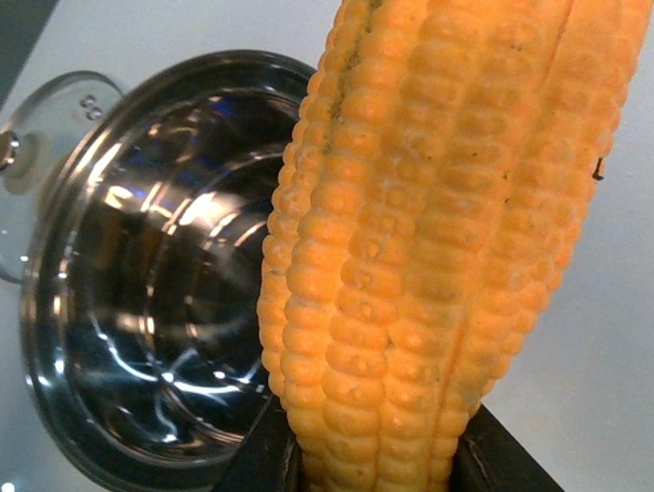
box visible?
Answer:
Nope.
am i right that the point at (212, 316) is further from camera than the corn at (430, 233)
Answer:
Yep.
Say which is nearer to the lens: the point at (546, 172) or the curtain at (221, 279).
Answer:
I can't answer that: there isn't a curtain in the photo.
I'm checking: the pot at (155, 300) further than 90 cm from the camera?
Answer:
Nope.
